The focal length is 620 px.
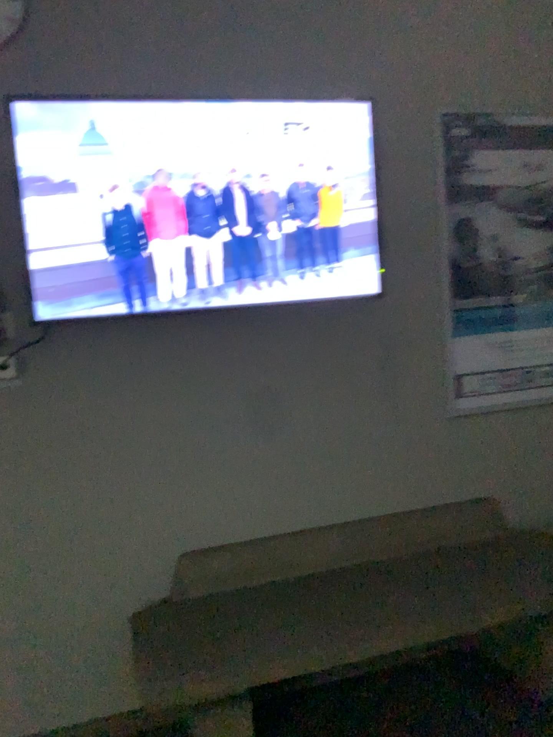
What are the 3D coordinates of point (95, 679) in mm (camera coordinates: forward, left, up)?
(2197, 643, -1139)

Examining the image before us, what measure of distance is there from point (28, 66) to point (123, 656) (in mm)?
2037

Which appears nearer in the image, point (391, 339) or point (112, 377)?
point (112, 377)

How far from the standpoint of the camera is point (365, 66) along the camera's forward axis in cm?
231

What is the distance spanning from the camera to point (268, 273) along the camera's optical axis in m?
2.23

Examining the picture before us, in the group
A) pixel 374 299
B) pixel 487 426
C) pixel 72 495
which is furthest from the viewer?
pixel 487 426

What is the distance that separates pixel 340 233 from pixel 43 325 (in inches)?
43.0

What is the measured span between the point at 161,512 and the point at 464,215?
1653 millimetres

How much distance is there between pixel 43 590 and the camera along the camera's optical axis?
2.13 m

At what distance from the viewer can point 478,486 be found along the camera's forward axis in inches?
101

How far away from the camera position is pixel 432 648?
2.48 m

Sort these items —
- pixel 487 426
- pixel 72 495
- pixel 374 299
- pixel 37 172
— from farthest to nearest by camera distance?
pixel 487 426 → pixel 374 299 → pixel 72 495 → pixel 37 172

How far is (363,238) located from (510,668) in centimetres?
170

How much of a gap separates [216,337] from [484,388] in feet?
3.76

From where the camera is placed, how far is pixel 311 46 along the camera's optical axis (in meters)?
2.28

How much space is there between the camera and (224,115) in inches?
83.1

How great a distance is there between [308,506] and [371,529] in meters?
0.27

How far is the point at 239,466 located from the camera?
230 cm

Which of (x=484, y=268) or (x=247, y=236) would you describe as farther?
(x=484, y=268)

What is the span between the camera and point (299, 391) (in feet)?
7.67

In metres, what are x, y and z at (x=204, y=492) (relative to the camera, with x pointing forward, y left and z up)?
(2.27, 0.26, -0.49)

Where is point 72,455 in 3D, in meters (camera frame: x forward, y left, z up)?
(2.13, 0.70, -0.33)

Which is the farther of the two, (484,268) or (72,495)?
(484,268)
